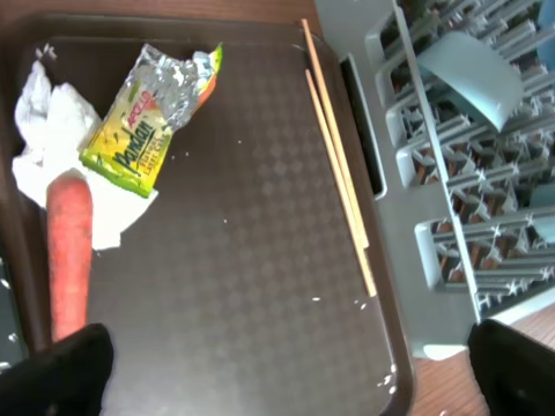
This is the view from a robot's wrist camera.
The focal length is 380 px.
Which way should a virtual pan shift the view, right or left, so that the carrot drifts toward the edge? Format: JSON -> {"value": "right"}
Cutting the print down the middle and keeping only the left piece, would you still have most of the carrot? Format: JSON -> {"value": "yes"}
